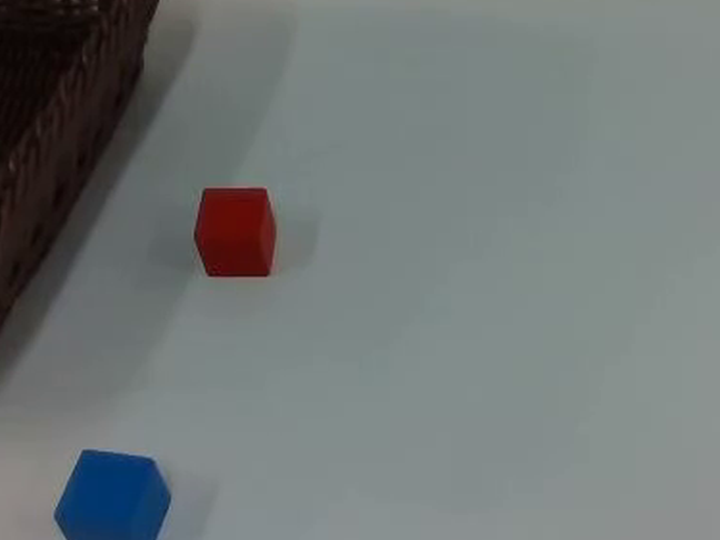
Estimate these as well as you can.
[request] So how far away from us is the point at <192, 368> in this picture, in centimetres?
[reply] approximately 50.8 centimetres
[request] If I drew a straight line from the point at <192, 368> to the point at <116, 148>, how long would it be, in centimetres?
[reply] approximately 15.3 centimetres
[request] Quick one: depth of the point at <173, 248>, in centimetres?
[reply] approximately 55.8 centimetres
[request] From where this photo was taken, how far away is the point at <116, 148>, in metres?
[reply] approximately 0.609 metres
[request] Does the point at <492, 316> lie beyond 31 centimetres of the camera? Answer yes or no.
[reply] yes
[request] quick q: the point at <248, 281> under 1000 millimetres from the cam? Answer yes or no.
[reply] yes
